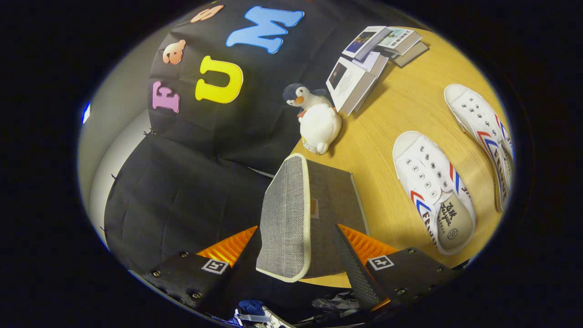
Locate a plush penguin with one point. Write "None" for anything that's not in the picture.
=> x=316, y=118
